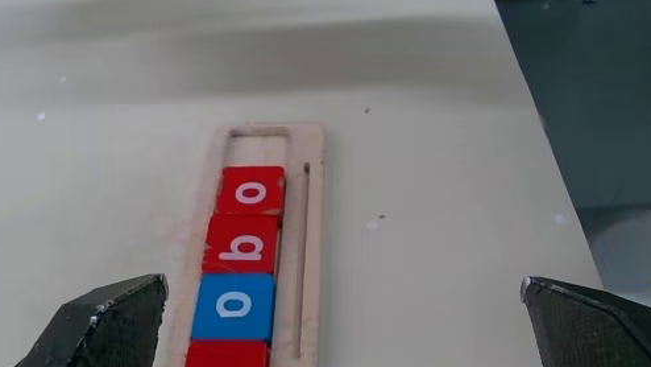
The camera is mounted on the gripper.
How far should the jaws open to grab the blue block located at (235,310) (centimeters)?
Close to 3 cm.
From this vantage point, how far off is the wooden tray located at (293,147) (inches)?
10 in or so.
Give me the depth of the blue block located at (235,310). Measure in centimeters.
Somewhere near 21 cm.
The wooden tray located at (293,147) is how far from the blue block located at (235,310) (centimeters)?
Approximately 10 cm.
